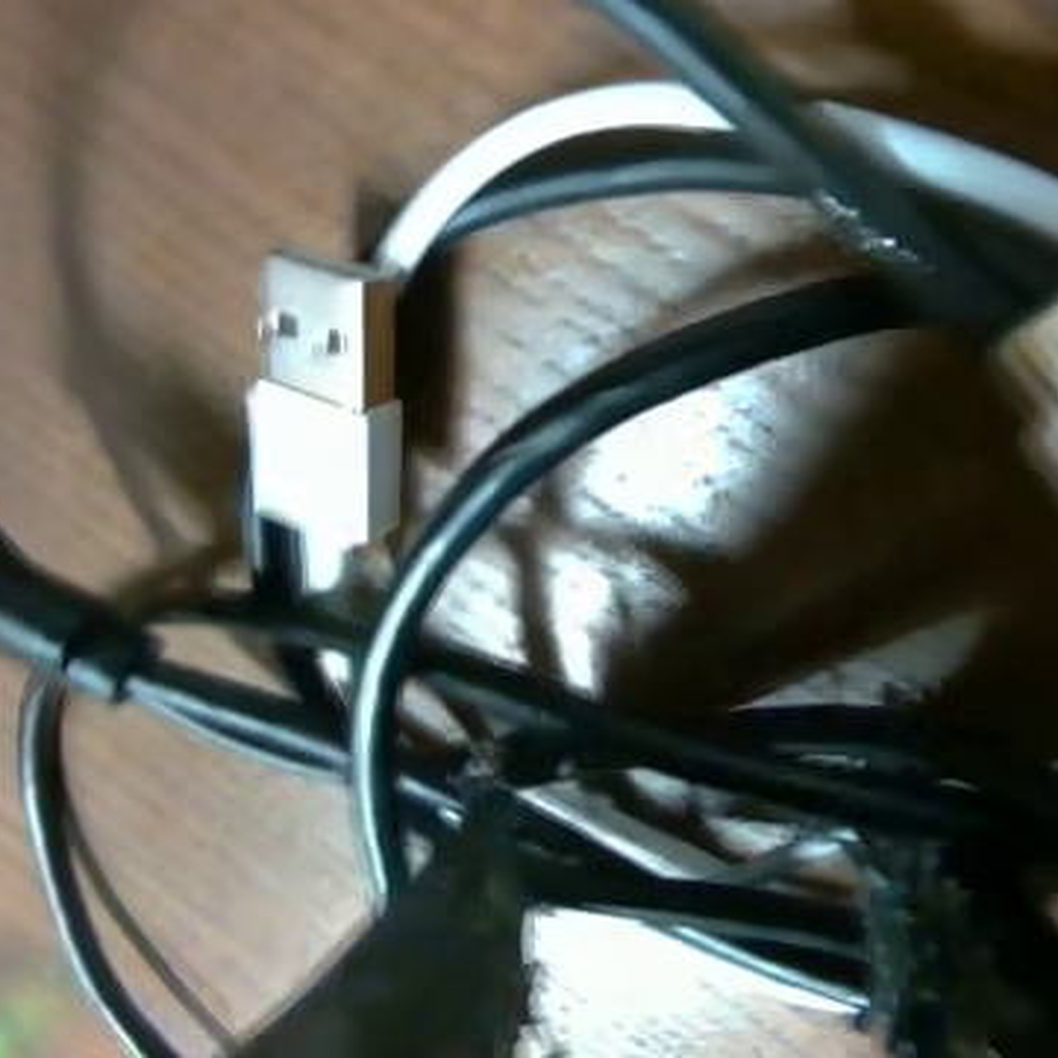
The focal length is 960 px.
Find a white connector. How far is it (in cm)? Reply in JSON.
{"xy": [318, 407], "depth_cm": 9.4}
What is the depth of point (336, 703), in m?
0.113
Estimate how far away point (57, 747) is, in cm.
13.9
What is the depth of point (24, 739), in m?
0.135
